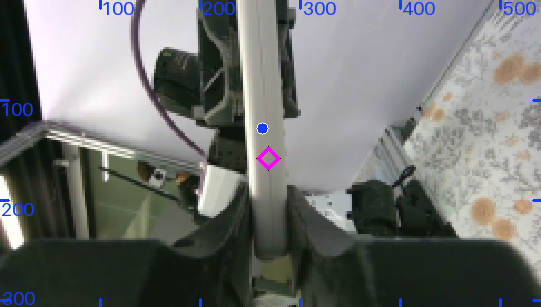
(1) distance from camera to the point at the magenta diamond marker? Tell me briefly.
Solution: About 11.7 centimetres.
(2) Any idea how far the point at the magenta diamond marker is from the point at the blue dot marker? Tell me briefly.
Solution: roughly 1.3 centimetres
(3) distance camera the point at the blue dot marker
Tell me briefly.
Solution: Around 11.6 centimetres.
